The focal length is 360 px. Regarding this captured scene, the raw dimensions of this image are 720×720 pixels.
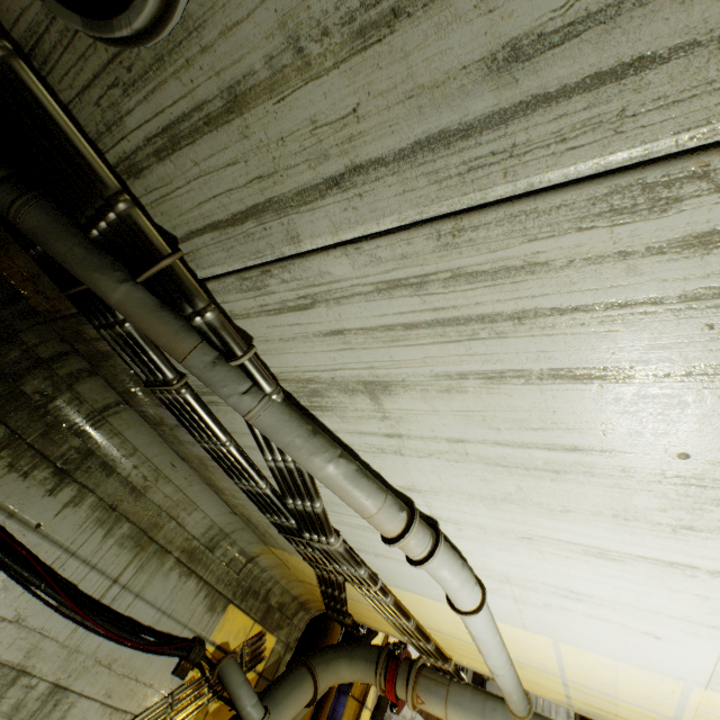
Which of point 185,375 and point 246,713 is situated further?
point 246,713

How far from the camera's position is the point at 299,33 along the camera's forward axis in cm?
104

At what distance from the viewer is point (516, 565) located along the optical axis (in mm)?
2545

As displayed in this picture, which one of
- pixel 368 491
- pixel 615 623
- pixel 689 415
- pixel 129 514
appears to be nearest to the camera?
pixel 689 415

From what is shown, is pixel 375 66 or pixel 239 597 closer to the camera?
pixel 375 66

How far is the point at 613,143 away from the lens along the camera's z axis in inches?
36.4

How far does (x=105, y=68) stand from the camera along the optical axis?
1.35m

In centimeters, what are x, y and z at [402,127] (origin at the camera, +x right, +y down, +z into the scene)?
(13, -70, 109)

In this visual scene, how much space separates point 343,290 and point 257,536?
14.5ft

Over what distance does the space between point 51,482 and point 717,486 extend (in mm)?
4777

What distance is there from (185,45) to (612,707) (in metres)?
6.03

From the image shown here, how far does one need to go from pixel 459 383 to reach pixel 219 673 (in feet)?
16.9

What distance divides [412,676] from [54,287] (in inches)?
252

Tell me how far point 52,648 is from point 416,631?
144 inches

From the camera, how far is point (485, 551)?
2.60 meters

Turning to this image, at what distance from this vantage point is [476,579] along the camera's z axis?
280 centimetres

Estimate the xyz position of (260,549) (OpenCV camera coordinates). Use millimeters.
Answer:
(-1412, 2688, 5105)

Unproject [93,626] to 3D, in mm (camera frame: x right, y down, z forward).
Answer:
(-2659, 2659, 3598)

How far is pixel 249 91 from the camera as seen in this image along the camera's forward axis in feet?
3.94

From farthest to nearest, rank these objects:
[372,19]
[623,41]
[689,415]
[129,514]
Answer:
[129,514] > [689,415] > [372,19] > [623,41]

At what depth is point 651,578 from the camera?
2027 mm

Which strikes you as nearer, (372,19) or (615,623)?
(372,19)

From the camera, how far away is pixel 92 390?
3.51m
